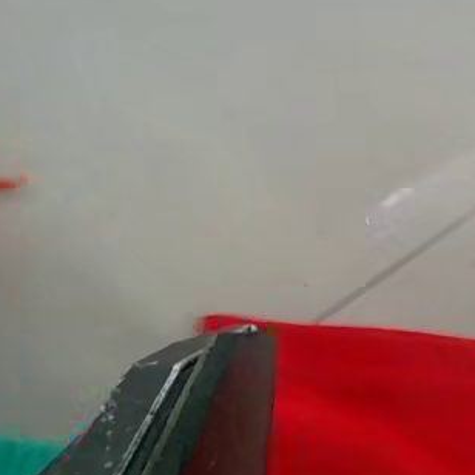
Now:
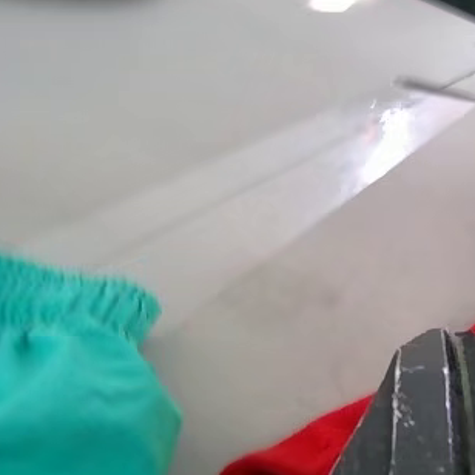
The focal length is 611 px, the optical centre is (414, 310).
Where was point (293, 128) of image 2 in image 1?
[450, 165]
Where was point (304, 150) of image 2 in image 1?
[455, 211]
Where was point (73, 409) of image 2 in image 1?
out of view
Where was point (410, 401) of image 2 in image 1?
on the gripper
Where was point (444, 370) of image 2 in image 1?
on the gripper
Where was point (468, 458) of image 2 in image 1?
on the gripper
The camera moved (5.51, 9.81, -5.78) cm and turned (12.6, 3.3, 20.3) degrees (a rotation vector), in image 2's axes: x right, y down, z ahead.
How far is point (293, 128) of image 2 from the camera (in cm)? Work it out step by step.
Match in image 1: (450, 165)
Lens distortion: small
Corrected for the turn = (450, 165) rotated by (-12.6, -3.3, -20.3) degrees = (387, 302)
Disparity in y = 302 - 128 = 174 px
Pixels from centre = 302 - 310 = -8 px
Depth = (focal length * move down - pixels from centre * move ahead) / disparity = (611 * 9.81 - (-8) * (-5.78)) / 174 = (5993.91 - 46.24) / 174 = 5947.67 / 174 = 34.2 cm
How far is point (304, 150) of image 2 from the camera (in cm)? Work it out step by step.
Match in image 1: (455, 211)
Lens distortion: small
Corrected for the turn = (455, 211) rotated by (-12.6, -3.3, -20.3) degrees = (407, 342)
Disparity in y = 342 - 150 = 192 px
Pixels from centre = 342 - 310 = 32 px
Depth = (focal length * move down - pixels from centre * move ahead) / disparity = (611 * 9.81 - 32 * (-5.78)) / 192 = (5993.91 - (-184.96)) / 192 = 6178.87 / 192 = 32.2 cm
